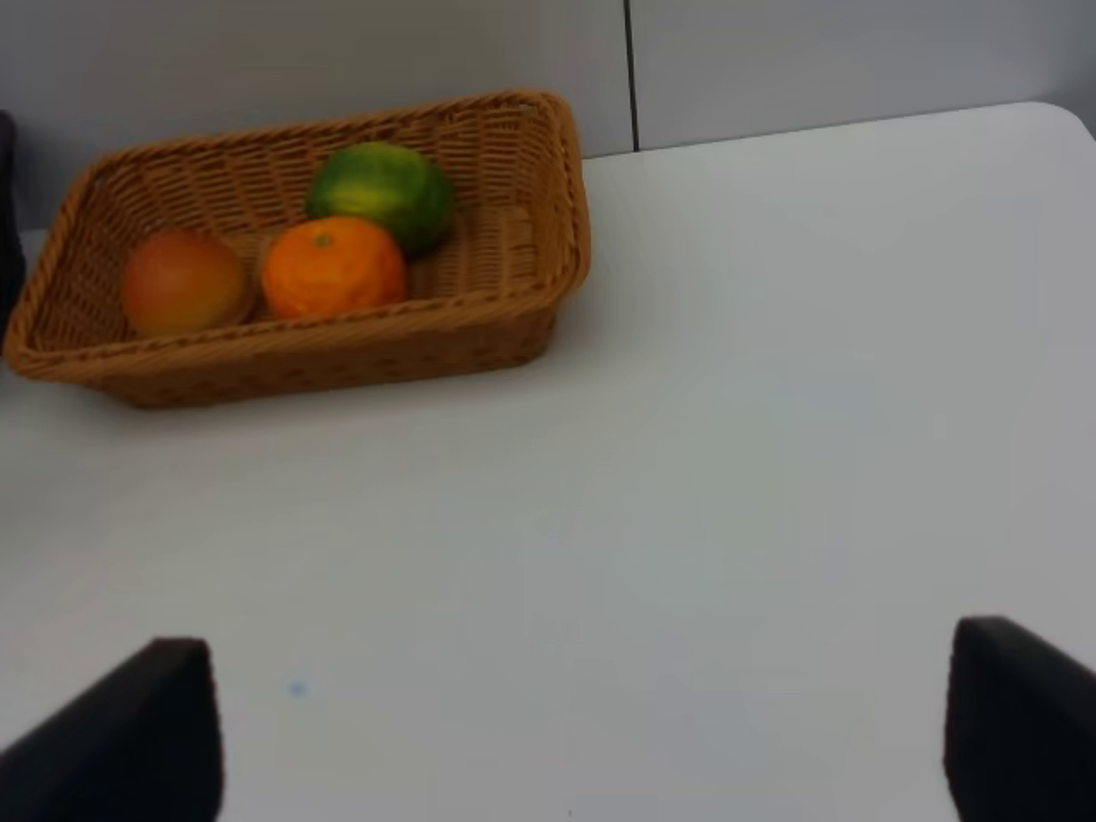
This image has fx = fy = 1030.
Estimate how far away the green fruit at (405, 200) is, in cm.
56.3
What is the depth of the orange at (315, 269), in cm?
52.6
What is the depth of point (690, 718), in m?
0.40
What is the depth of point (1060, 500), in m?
0.45
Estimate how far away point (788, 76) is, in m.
0.62
